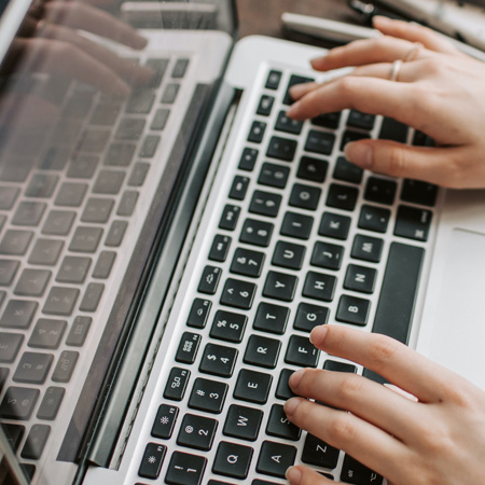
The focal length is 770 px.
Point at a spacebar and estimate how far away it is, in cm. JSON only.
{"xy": [399, 292], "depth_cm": 45.5}
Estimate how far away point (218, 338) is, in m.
0.432
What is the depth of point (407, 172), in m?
0.479
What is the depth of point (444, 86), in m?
0.487
